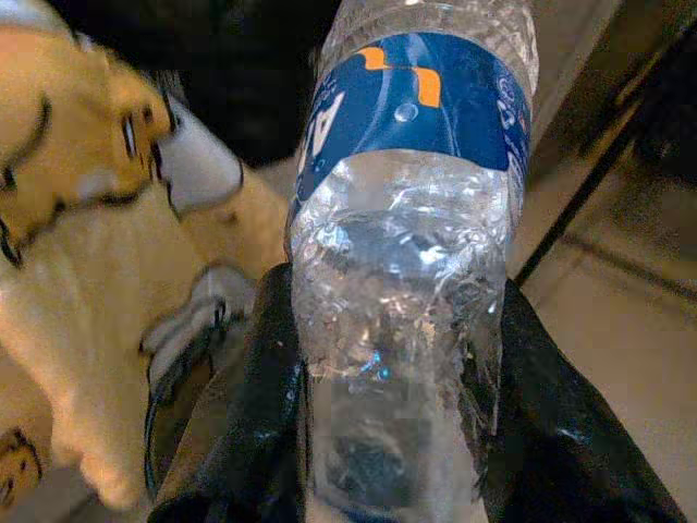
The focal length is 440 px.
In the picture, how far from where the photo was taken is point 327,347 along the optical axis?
0.064 m

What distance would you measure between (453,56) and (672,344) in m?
0.931

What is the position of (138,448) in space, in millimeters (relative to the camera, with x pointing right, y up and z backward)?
(-182, -163, -388)

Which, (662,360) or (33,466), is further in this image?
(662,360)

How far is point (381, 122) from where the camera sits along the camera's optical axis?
0.070 m

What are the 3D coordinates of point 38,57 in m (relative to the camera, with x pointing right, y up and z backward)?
(-0.170, 0.112, -0.245)

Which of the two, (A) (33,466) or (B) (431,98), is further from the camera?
(A) (33,466)

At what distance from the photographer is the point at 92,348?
31.9 cm

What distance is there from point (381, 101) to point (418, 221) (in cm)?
2.2

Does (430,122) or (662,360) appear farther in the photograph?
(662,360)

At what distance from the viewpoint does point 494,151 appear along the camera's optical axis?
0.072 metres

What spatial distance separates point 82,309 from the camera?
1.005 ft

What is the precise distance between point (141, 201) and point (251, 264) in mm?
156

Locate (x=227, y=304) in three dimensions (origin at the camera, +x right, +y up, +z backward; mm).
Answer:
(-135, -49, -498)

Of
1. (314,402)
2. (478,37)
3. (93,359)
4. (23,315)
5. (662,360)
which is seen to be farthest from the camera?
(662,360)

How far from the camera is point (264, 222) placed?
1.447 feet

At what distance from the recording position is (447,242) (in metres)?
0.064

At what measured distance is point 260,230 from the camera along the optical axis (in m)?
0.441

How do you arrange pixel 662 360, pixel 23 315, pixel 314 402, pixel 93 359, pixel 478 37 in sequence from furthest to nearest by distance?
pixel 662 360
pixel 93 359
pixel 23 315
pixel 478 37
pixel 314 402

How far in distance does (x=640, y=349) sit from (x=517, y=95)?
88.2 centimetres

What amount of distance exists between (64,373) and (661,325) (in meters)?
0.912

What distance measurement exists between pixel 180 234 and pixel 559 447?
0.366 metres

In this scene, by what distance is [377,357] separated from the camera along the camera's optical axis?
6.1 centimetres
